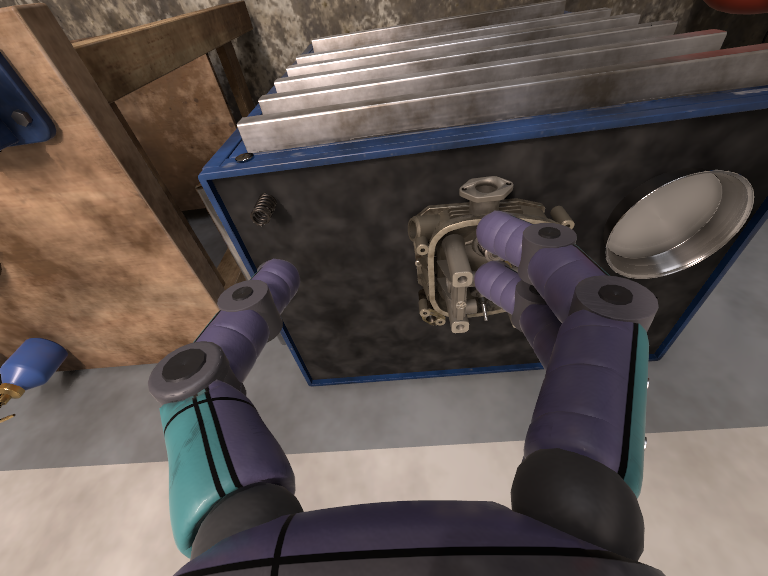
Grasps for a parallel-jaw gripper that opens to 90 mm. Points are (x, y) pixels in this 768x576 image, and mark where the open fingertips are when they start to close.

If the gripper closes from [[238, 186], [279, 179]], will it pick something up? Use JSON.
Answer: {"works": false, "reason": "slips"}

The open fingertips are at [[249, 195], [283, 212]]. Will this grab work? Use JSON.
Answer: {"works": true}

